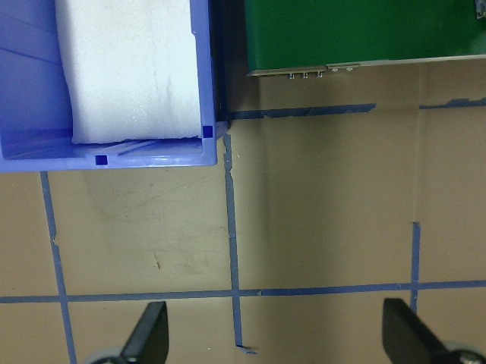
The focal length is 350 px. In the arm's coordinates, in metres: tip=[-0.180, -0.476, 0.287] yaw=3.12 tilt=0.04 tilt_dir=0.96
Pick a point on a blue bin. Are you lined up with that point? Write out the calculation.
Blue bin: pixel (36, 115)
Where the gripper would land: (261, 194)
Error right in the picture ≈ -0.229 m
Error up in the picture ≈ 0.100 m
Picture right, in the arm's axes = (cos(yaw), sin(yaw)) = (cos(3.12), sin(3.12)) = (-1.000, 0.022)
Picture up, in the arm's axes = (-sin(yaw), cos(yaw)) = (-0.022, -1.000)
Move = error right × picture right + error up × picture up = -0.229 × (-1.000, 0.022) + 0.100 × (-0.022, -1.000) = (0.227, -0.105) m
Target = tip + move = (-0.180, -0.476) + (0.227, -0.105) = (0.047, -0.581) m
Length of the move = √(0.227² + (-0.105)²) = 0.250 m
Lined up (within 0.02 m)? 0.250 ≥ 0.02, so no
